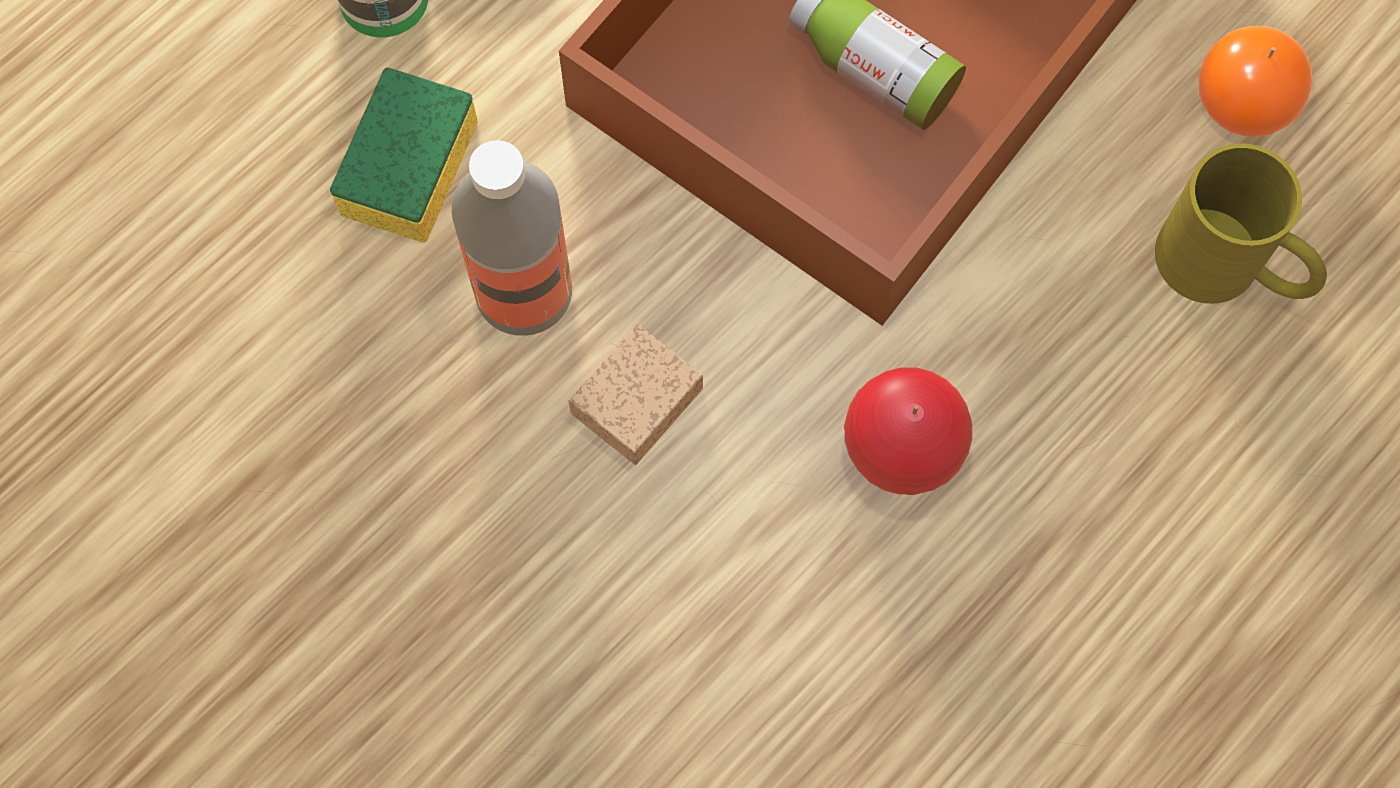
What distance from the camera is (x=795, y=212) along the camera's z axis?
46.69 inches

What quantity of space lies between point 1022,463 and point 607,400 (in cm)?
26.3

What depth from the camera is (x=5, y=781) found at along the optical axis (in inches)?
45.10

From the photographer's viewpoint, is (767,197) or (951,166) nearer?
(767,197)

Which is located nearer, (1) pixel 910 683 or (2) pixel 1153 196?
(1) pixel 910 683

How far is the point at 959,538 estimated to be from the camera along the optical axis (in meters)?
1.196

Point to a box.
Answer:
(636,394)

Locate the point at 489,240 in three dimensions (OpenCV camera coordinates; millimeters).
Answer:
(-121, -88, 1110)

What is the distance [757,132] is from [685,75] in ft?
0.210

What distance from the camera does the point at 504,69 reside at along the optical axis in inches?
51.23

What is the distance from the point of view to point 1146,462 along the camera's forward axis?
1.213m

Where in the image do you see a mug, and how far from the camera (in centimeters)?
[1240,210], 125.0 centimeters

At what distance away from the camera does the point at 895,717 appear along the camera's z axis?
45.67 inches

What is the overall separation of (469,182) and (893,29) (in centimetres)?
32.0

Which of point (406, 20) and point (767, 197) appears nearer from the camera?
point (767, 197)

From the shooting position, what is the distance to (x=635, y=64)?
1.300 m

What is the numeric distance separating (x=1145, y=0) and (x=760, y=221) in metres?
0.322

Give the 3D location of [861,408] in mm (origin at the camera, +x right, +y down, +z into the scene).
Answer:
(97, 9, 1161)

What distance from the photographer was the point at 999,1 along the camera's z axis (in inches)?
51.83
